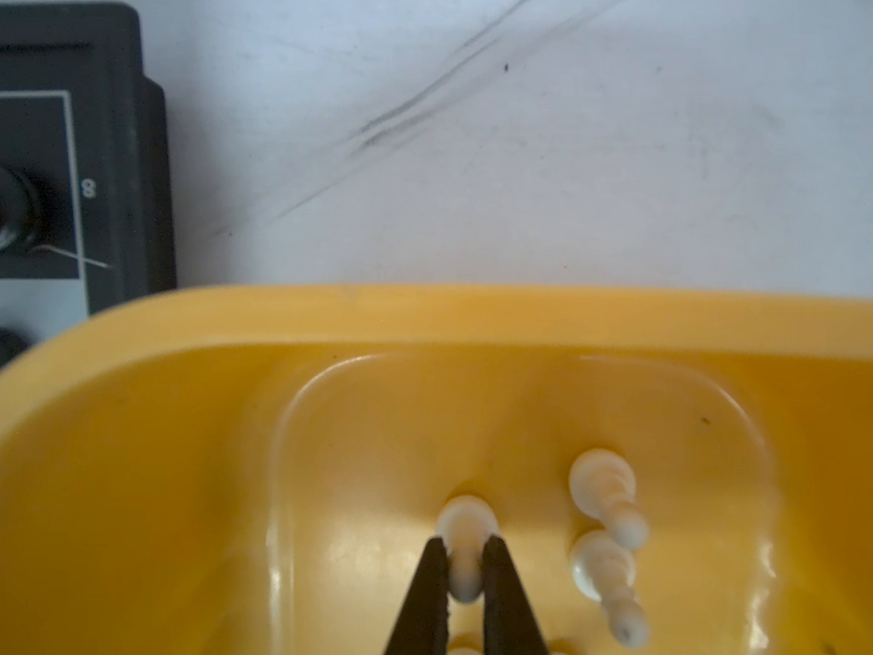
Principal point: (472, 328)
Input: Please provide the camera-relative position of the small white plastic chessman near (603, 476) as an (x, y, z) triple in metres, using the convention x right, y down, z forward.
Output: 0.033, 0.035, 0.101
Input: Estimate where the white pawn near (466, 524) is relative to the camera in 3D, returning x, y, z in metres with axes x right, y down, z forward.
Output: 0.001, 0.048, 0.105
